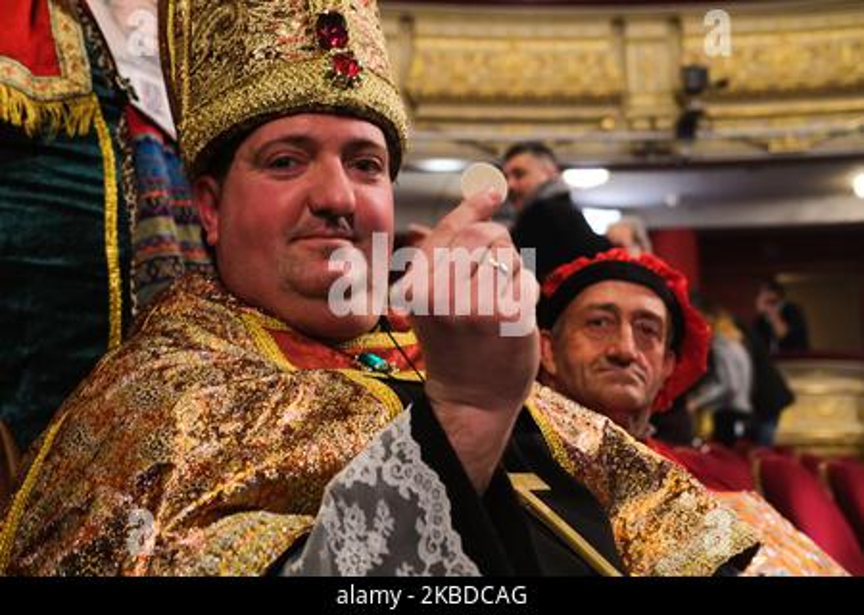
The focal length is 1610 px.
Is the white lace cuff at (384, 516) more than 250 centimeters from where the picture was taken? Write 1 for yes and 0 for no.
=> 0
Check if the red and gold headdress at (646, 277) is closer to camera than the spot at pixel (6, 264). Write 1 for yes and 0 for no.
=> 0
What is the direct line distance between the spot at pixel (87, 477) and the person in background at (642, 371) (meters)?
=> That's roughly 1.091 meters.
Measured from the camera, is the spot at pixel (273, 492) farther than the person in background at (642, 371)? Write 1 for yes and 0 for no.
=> 0
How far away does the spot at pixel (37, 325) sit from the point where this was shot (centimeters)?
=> Close to 221.8 centimeters.
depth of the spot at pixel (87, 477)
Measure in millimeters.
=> Depth: 1648 millimeters.
